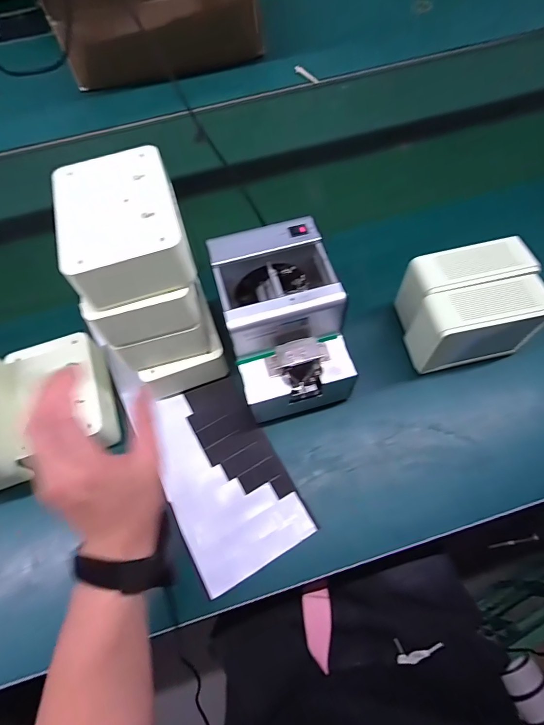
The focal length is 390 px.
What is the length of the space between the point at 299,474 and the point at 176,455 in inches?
5.83

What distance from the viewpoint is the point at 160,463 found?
45.5cm

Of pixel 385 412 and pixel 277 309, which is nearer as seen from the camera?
pixel 277 309

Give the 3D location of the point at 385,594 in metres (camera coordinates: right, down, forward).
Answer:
(0.142, 0.289, 0.482)

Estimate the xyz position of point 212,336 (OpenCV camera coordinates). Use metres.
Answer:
(-0.071, -0.032, 0.467)

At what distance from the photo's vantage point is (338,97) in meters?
0.775

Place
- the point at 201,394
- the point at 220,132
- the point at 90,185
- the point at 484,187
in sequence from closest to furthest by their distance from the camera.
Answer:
the point at 90,185, the point at 201,394, the point at 220,132, the point at 484,187

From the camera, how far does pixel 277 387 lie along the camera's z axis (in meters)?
0.423

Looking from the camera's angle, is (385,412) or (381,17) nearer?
(385,412)

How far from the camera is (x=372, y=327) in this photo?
0.522 meters

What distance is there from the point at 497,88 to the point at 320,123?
48.1 centimetres

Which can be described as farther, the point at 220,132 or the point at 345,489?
the point at 220,132

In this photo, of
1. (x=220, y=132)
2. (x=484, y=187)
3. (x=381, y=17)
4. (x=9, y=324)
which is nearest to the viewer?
(x=9, y=324)

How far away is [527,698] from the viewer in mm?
811

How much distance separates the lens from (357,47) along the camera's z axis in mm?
1311

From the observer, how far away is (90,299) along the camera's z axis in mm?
350

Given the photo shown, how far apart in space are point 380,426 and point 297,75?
769mm

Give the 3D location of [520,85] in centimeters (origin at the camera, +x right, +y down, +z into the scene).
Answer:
(56.9, -63.6, 88.8)

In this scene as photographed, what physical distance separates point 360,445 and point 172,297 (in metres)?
0.277

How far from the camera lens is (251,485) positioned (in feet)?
1.489

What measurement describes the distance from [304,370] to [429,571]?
312 mm

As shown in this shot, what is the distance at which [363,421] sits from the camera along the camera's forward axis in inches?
18.92

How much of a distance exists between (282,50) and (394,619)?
1.738 meters
